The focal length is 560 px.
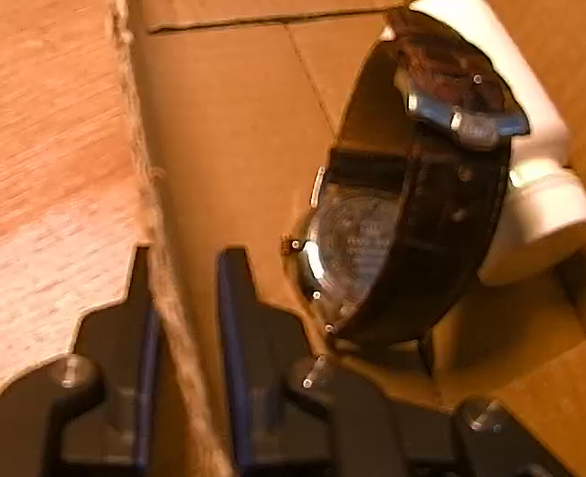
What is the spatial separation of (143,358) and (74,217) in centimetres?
6.8

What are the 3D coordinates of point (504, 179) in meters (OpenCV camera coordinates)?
(0.039, -0.009, 0.097)

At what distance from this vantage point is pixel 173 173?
0.15 m

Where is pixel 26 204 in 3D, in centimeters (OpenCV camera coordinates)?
(-7.1, -0.8, 13.7)

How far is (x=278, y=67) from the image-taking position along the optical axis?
0.18 metres

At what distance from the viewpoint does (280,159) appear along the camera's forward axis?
16.0 centimetres

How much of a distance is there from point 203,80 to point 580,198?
0.382ft

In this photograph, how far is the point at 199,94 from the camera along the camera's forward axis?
0.17m

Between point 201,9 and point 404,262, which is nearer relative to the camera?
point 404,262

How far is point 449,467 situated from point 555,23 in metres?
0.13

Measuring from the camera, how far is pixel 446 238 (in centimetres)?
10.0

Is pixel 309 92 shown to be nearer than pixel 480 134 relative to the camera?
No

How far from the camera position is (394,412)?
84 millimetres

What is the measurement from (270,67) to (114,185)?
66 mm

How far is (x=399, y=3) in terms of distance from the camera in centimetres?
20.5

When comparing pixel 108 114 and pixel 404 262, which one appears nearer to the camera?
pixel 404 262

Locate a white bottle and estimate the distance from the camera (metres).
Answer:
(541, 128), 0.129 metres

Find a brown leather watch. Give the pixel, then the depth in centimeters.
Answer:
(422,205), 9.7 centimeters

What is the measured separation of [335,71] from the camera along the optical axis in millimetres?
181
